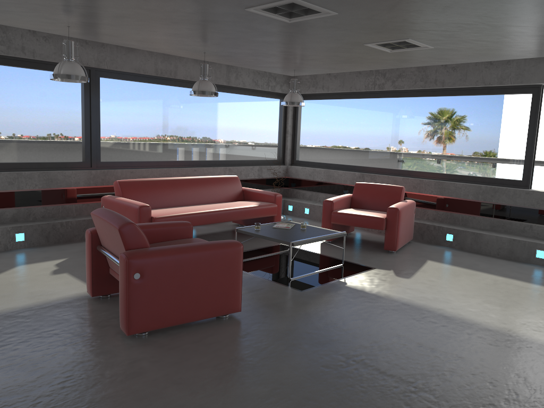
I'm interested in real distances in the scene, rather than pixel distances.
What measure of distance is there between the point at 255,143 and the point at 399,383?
6.91 meters

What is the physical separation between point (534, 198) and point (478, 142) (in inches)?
48.6

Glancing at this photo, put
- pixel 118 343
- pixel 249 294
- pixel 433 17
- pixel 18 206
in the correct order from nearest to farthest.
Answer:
pixel 118 343 < pixel 433 17 < pixel 249 294 < pixel 18 206

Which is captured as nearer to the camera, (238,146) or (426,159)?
(426,159)

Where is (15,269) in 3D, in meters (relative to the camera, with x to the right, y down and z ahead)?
(-2.86, 0.72, 5.24)

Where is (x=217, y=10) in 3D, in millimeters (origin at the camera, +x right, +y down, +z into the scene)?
(-473, -1678, 4093)

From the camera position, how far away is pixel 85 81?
508cm

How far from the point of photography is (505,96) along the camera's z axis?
23.2 ft

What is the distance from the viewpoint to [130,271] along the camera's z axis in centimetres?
351

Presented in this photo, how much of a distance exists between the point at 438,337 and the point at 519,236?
3675 mm

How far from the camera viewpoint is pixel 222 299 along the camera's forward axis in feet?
13.1

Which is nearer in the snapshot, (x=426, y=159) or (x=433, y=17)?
(x=433, y=17)

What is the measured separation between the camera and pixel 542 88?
6737 mm

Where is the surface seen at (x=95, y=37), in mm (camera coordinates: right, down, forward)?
(-2067, -1955, 5530)

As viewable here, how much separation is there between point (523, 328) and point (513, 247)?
9.08ft

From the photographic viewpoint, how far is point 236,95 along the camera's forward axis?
29.4 ft

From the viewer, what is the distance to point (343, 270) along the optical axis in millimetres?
5736

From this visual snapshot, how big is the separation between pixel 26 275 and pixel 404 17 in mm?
4545

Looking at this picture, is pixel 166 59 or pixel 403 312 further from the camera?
pixel 166 59

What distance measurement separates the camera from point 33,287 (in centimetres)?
467

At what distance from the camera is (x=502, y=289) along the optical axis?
17.2 feet

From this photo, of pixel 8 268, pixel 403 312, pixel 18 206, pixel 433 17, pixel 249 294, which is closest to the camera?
pixel 433 17

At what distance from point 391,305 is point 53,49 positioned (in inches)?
215
